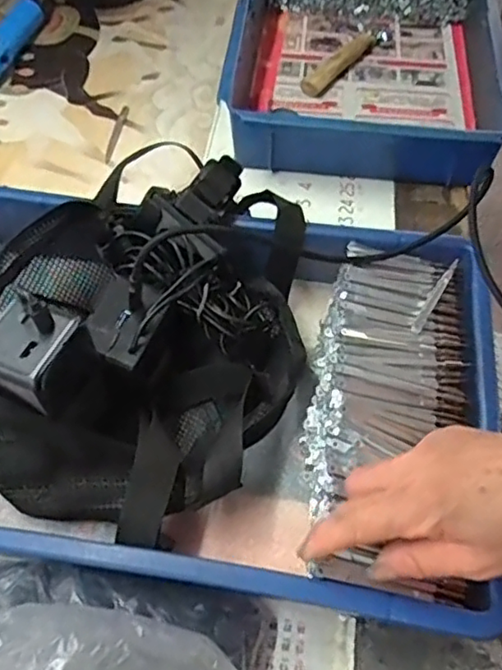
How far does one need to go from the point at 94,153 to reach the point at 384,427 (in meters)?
0.434

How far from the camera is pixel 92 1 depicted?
803mm

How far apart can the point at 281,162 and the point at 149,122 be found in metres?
0.160

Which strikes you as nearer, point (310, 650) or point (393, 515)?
point (393, 515)

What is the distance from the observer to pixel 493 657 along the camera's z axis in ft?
1.267

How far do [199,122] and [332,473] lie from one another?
18.00 inches

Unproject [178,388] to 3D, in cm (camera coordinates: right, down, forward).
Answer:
(-5.6, 4.1, 48.0)

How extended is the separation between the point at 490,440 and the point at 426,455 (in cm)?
3.6

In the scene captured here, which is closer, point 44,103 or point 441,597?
point 441,597

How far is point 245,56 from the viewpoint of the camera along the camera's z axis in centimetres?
66.5

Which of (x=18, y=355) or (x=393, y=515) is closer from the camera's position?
(x=393, y=515)

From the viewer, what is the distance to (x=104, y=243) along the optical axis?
48.1 cm

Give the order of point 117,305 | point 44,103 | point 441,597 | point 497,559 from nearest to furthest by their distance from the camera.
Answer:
1. point 497,559
2. point 441,597
3. point 117,305
4. point 44,103

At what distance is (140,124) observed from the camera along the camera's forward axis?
67.4 cm

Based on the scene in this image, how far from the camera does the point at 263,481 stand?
0.447 metres

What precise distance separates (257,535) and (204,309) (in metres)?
0.164

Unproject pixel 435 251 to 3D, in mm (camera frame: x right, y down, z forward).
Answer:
(146, -66, 482)

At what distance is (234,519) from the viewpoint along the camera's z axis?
0.434 metres

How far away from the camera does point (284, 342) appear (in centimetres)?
49.0

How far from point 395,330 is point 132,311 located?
0.614ft

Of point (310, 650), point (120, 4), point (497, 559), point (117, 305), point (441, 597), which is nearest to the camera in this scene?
point (497, 559)

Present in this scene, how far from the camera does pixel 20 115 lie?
67.9cm

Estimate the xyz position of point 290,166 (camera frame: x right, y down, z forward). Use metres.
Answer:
(0.041, -0.174, 0.632)
